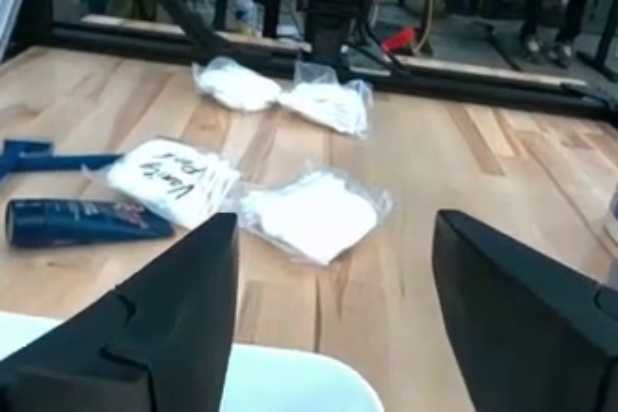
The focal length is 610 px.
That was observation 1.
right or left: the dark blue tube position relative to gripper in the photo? left
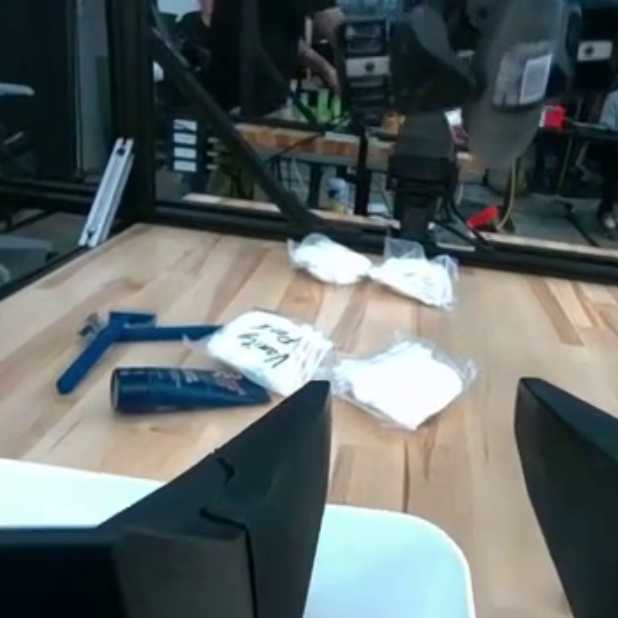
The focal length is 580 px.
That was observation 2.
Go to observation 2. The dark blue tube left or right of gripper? left
